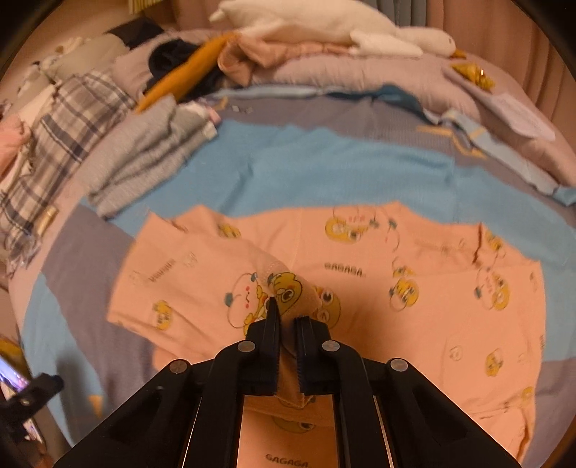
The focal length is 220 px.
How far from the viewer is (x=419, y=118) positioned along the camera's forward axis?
27.1 cm

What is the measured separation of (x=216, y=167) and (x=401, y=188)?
0.746 ft

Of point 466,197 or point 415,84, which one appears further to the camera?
point 415,84

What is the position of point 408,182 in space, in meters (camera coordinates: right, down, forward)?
(0.135, -0.073, 0.215)

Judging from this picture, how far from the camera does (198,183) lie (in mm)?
259

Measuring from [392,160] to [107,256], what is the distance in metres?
0.384

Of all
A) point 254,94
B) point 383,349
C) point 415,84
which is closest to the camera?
point 383,349

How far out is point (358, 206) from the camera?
0.207m

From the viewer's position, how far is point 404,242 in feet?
0.598

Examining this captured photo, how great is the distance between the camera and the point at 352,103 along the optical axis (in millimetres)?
309

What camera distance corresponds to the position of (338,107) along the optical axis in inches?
11.99

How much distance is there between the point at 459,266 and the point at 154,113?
1.489 ft

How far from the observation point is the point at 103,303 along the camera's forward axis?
0.620 feet

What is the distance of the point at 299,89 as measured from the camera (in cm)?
36.1

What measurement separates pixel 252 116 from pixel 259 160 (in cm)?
15.1

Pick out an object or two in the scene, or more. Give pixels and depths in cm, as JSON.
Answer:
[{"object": "peach printed garment", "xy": [414, 288], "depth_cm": 15.9}]

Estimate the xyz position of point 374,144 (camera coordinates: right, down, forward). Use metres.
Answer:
(0.108, -0.128, 0.240)

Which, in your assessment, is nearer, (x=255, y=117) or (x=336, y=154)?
(x=336, y=154)
